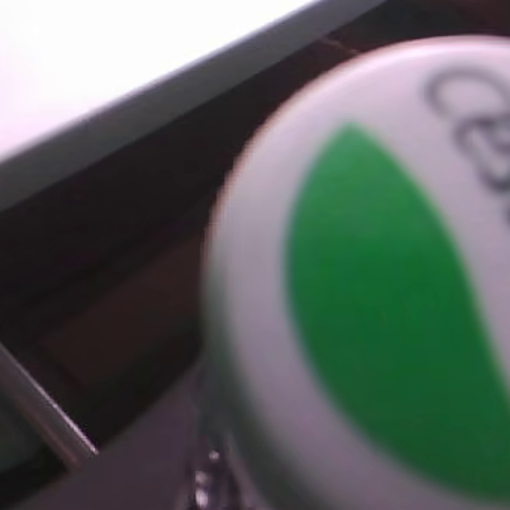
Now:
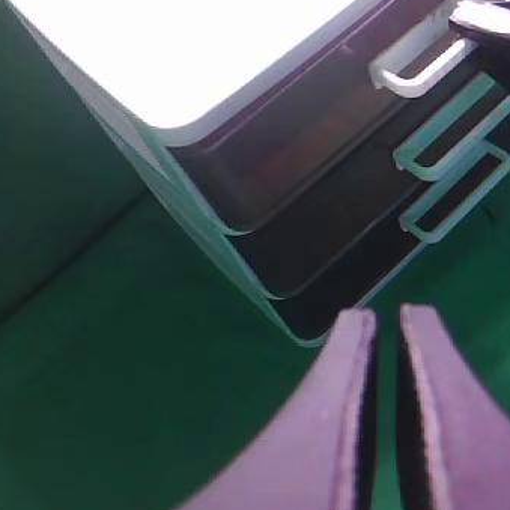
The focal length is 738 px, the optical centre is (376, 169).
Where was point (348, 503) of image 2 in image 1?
on the gripper
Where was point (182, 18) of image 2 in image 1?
out of view
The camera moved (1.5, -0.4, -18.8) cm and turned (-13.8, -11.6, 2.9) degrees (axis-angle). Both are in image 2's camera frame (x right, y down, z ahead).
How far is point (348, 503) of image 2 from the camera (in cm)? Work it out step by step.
In image 1: it moves with the camera, so can't triangulate
Depth ≈ 6.8 cm
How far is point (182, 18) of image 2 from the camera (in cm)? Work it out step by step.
In image 1: out of view, so can't triangulate
Depth ≈ 41.5 cm
